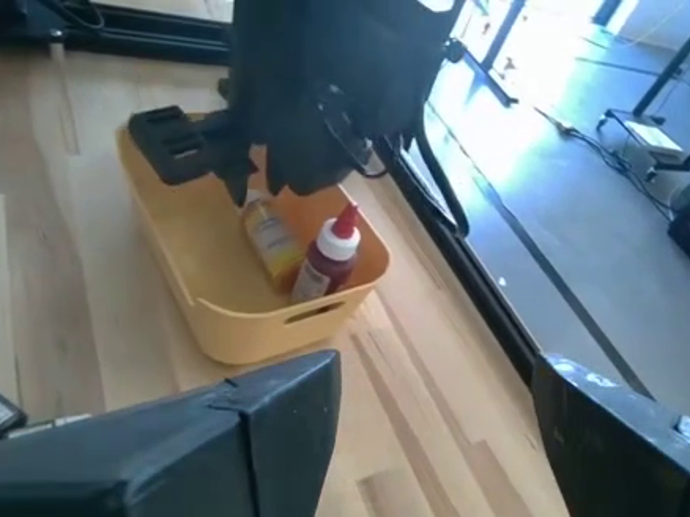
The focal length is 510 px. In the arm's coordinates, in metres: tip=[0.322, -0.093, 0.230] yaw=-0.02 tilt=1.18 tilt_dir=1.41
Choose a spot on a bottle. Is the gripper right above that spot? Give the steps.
Bottle: pixel (325, 273)
Going straight down, the gripper lands: below the image
Offset right in the image ≈ -0.009 m
Offset up in the image ≈ 0.194 m
Image right, in the arm's axes = (cos(yaw), sin(yaw)) = (cos(-0.02), sin(-0.02)) = (1.000, -0.020)
Image up, in the arm's axes = (-sin(yaw), cos(yaw)) = (0.020, 1.000)
Move = offset right · image right + offset up · image up = -0.009 · (1.000, -0.020) + 0.194 · (0.020, 1.000) = (-0.005, 0.194) m
New position = tip + move = (0.322, -0.093) + (-0.005, 0.194) = (0.317, 0.101) m
Distance to move = √((-0.005)² + 0.194²) = 0.194 m
Lined up (within 0.02 m)? 0.194 ≥ 0.02, so no
